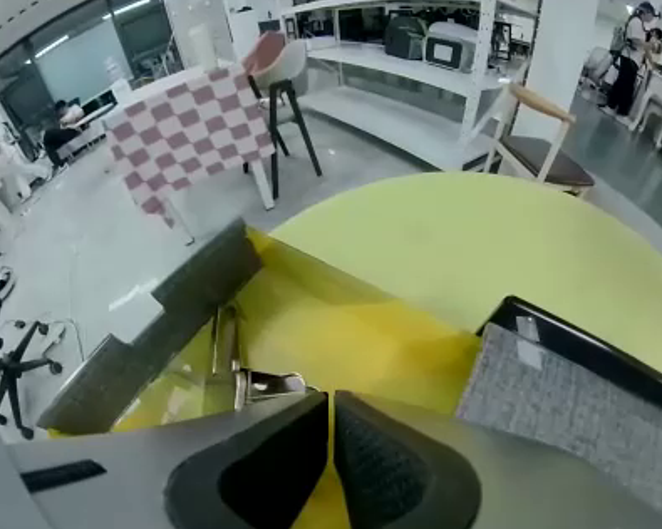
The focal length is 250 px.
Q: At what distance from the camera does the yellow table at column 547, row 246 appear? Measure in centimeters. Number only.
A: 21.7
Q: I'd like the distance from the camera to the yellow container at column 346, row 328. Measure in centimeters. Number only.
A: 17.1
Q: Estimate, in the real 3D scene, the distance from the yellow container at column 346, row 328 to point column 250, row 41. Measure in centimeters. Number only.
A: 576.6
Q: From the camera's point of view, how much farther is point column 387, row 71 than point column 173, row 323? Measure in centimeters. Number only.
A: 110.2
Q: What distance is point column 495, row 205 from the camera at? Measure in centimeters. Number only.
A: 26.2
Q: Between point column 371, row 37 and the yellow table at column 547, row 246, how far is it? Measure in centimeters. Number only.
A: 468.0
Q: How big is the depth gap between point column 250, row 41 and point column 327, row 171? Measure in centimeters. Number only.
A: 205.1
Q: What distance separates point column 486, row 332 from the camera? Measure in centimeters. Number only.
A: 10.5
